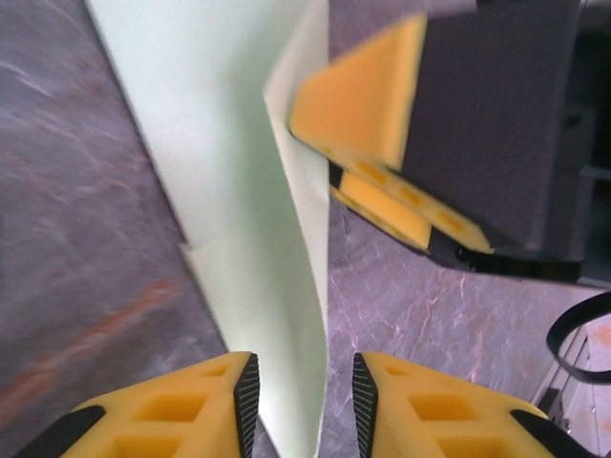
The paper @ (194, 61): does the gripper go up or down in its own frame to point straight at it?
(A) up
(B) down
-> (A) up
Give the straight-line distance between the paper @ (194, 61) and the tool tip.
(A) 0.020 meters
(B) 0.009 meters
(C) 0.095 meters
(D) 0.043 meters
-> (C) 0.095 meters
